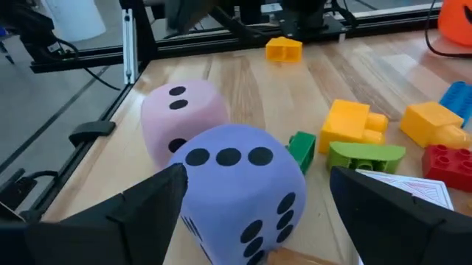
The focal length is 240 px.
> Side of the red block at (x=446, y=162) with respect to the end effector: left or right?
right
> Would lining up on the blue block at (x=456, y=100) mean heading right? (Y/N)
Y
> To point my fingers straight at the die at (x=243, y=203), up or down in my image?
down
> The die at (x=243, y=203) sideways from the fingers: how far, in mm?
6 mm left
